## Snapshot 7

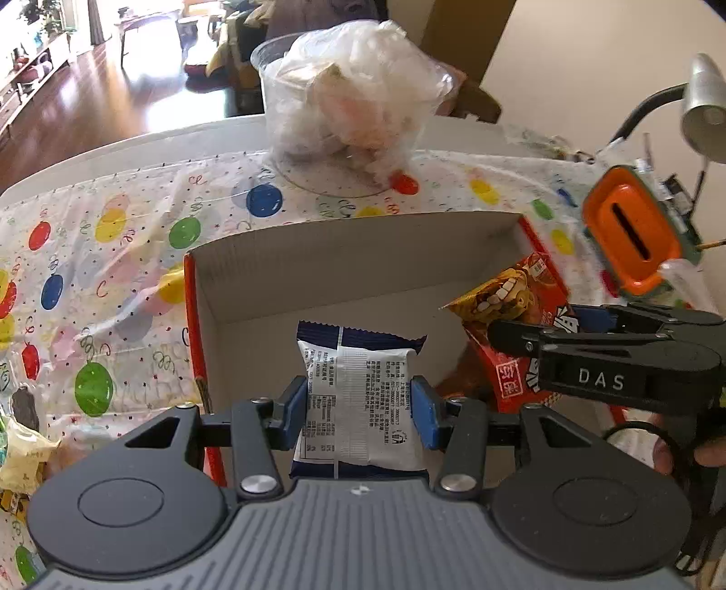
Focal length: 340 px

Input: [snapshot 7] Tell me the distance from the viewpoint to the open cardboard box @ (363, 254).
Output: 27.3 cm
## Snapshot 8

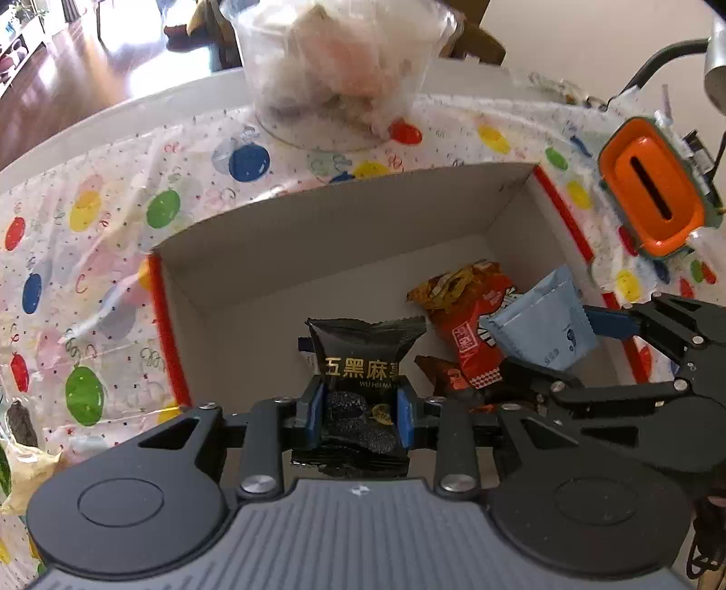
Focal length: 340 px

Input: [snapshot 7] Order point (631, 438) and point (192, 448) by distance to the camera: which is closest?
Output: point (192, 448)
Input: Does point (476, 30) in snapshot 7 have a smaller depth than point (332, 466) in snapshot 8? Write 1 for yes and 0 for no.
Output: 0
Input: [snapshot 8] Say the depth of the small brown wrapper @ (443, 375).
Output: 23.7 cm
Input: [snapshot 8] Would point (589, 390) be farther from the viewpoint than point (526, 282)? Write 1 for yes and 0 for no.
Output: 0
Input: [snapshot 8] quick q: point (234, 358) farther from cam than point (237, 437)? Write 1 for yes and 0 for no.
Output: 1
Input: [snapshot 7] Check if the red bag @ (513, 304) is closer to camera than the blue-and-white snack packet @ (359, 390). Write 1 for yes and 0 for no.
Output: 0
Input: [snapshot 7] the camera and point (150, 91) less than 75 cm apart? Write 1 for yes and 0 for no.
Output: 0
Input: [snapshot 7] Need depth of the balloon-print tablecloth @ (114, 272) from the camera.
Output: 29.4 cm
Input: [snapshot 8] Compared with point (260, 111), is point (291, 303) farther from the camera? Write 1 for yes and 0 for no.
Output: 0
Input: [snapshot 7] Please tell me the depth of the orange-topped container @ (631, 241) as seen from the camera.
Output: 37.5 cm
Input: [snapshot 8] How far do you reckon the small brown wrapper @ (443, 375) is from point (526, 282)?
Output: 12.4 cm
